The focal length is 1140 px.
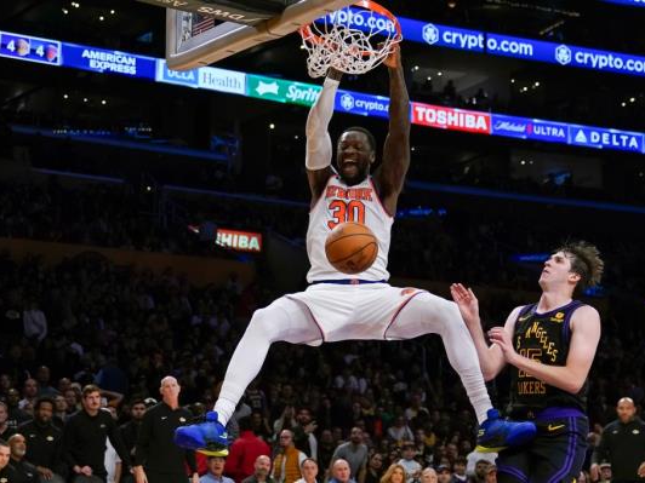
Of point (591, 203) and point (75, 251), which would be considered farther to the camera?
point (591, 203)

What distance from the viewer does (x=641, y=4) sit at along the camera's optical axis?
36.7 metres

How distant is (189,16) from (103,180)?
21984mm

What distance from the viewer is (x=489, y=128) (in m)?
33.9

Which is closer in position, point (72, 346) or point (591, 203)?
point (72, 346)

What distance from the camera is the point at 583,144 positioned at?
3564cm

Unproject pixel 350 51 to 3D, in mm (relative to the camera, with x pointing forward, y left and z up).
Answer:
(7506, -187, 1249)

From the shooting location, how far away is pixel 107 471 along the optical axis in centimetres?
1340

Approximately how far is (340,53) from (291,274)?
21.1 metres

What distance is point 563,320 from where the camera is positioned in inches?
264

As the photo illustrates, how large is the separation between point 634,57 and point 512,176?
6.80 meters

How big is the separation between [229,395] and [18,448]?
626cm

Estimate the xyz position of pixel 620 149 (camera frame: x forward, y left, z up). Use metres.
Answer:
(36.31, -9.48, 2.94)

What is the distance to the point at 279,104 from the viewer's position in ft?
118

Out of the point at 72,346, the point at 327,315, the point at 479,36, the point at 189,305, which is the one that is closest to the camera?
the point at 327,315

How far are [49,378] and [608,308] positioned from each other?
1875 centimetres

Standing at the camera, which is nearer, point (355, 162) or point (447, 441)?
point (355, 162)

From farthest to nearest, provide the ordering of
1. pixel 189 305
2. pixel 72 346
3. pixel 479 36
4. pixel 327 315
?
pixel 479 36 > pixel 189 305 > pixel 72 346 > pixel 327 315

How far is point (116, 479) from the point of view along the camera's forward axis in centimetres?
1361

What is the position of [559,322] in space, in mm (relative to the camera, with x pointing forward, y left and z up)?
(6724, -1397, -479)

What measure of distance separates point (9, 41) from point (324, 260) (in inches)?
848

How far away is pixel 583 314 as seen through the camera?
21.8ft

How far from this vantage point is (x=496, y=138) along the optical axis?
39546 mm
